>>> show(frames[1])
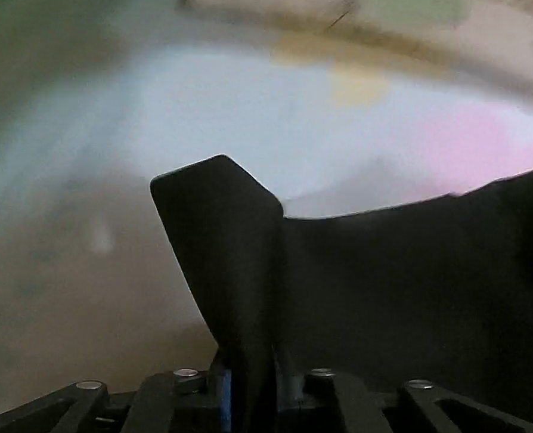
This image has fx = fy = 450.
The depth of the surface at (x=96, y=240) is 28 centimetres.
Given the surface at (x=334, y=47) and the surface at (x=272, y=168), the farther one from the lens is the surface at (x=334, y=47).
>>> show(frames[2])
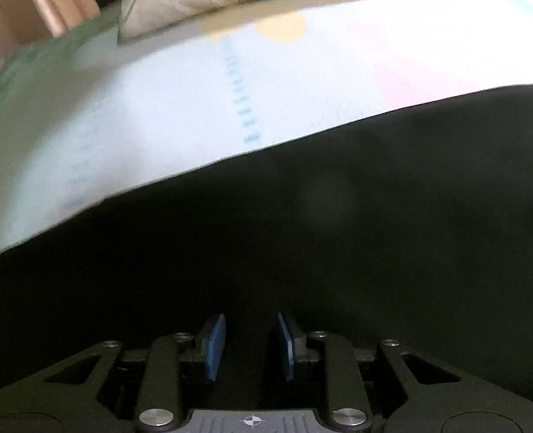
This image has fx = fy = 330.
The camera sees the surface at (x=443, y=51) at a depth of 26 centimetres.
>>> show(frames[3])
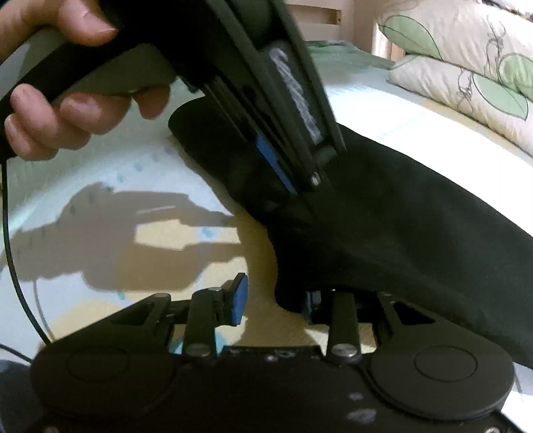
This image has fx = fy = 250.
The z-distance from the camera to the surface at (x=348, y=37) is 79 centimetres.
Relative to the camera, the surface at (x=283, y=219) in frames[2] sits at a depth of 17 centimetres.
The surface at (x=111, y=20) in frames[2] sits 50 centimetres from the camera.
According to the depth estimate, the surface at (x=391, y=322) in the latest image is 7 centimetres from the camera.
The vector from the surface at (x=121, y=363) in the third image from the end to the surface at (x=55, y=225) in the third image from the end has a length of 12 centimetres.
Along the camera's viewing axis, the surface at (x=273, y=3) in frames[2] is 39 centimetres out.
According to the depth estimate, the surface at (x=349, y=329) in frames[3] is 7 centimetres from the camera.
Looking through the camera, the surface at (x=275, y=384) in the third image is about 5 centimetres away.
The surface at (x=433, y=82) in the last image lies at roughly 39 centimetres from the camera.
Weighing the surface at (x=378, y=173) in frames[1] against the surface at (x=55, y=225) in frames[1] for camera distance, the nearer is the surface at (x=55, y=225) in frames[1].
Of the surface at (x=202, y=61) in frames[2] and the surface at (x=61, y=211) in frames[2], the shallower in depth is the surface at (x=61, y=211) in frames[2].
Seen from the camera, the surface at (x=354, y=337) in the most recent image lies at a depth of 6 centimetres.
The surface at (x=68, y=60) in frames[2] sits 43 centimetres from the camera.
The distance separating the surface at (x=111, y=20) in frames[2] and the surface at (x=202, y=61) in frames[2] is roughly 38 centimetres.
